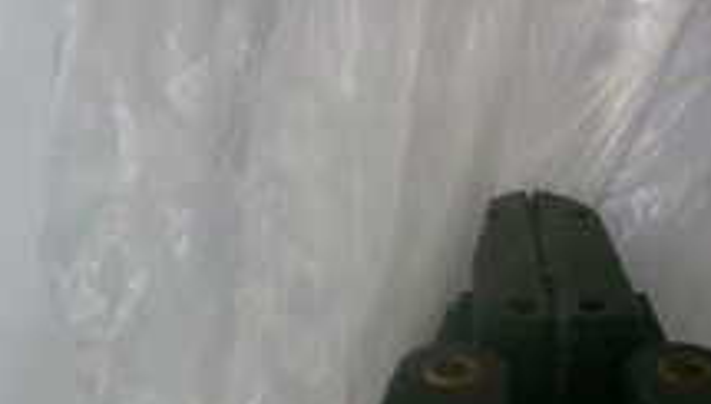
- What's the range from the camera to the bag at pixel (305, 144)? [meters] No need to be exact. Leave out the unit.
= 0.13
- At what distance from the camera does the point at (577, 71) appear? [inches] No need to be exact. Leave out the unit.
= 5
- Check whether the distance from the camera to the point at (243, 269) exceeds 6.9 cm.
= Yes.
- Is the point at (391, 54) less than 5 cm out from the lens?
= No.
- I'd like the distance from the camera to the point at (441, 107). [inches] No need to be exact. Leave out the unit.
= 5
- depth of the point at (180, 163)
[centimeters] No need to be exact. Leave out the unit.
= 14
